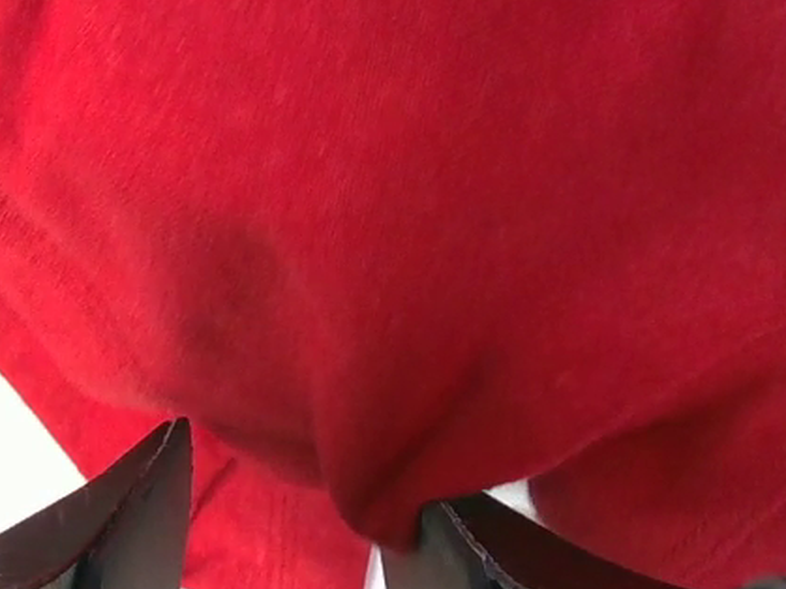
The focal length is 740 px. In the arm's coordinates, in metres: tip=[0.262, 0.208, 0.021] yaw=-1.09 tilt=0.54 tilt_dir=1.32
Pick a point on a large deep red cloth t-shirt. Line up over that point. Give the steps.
Large deep red cloth t-shirt: at (441, 194)
Where the gripper would land: (280, 439)
Gap right in the picture ≈ 0.032 m
Gap up in the picture ≈ 0.061 m
Picture right, in the arm's axes = (cos(yaw), sin(yaw)) = (cos(-1.09), sin(-1.09)) = (0.462, -0.887)
Picture up, in the arm's axes = (-sin(yaw), cos(yaw)) = (0.887, 0.462)
Move = gap right · picture right + gap up · picture up = 0.032 · (0.462, -0.887) + 0.061 · (0.887, 0.462) = (0.069, 0.000) m
Goal = tip + move = (0.262, 0.208) + (0.069, 0.000) = (0.331, 0.208) m
Length of the move = √(0.069² + 0.000²) = 0.069 m
Lined up already (within 0.02 m)? 0.069 ≥ 0.02, so no
